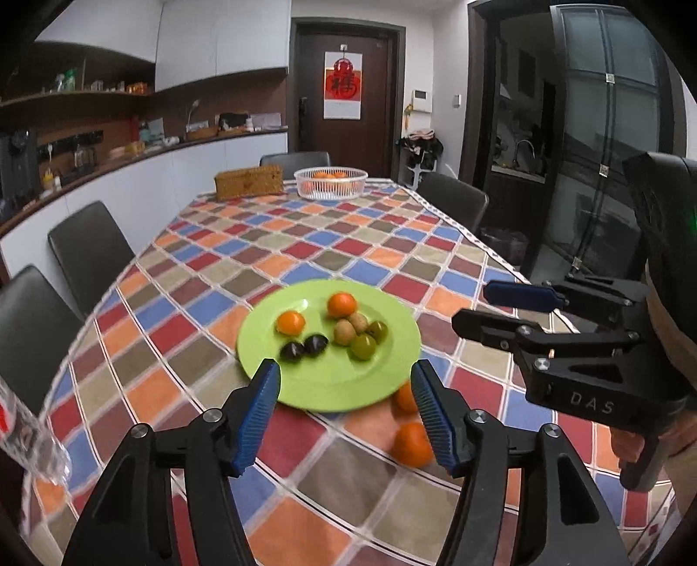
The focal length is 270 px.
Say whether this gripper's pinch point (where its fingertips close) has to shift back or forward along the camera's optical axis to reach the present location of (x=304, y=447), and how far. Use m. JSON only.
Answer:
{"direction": "forward", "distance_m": 0.086}

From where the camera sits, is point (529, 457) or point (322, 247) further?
point (322, 247)

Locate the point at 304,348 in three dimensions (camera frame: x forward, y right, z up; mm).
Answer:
(296, -46, -59)

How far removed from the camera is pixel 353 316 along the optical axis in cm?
33.0

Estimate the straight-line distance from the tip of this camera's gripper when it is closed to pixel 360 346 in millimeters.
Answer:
167

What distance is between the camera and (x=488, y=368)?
294 millimetres

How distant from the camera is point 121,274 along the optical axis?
1.498ft

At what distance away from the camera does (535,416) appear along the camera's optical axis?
230mm

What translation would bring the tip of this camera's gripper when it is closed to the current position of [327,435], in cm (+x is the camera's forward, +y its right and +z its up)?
(9.8, -1.6, -9.7)

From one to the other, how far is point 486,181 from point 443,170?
0.396 m

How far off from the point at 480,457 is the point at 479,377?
10.26 inches

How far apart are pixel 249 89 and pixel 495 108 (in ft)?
6.136

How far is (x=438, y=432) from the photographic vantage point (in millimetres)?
81

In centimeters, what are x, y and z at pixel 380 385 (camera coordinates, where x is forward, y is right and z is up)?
(25.9, 3.5, -9.1)

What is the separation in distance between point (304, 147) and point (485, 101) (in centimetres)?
156.3

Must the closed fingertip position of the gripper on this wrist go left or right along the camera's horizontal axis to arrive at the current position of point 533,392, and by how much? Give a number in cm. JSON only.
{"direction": "right", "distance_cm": 7.2}

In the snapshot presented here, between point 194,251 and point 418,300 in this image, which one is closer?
point 418,300

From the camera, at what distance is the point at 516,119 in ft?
6.231

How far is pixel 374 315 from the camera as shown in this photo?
36.3cm

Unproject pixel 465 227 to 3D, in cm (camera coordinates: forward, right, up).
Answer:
(68.2, 33.8, 19.2)

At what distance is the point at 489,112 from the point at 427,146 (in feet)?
1.986

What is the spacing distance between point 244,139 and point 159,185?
2.238ft

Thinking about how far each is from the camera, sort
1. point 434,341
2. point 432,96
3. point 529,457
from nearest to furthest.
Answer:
point 529,457 → point 434,341 → point 432,96

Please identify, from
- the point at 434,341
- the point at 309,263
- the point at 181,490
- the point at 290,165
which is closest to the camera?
the point at 181,490

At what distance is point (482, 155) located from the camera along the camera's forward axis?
1609 millimetres

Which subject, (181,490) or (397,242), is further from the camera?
(397,242)

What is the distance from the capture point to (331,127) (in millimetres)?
2033
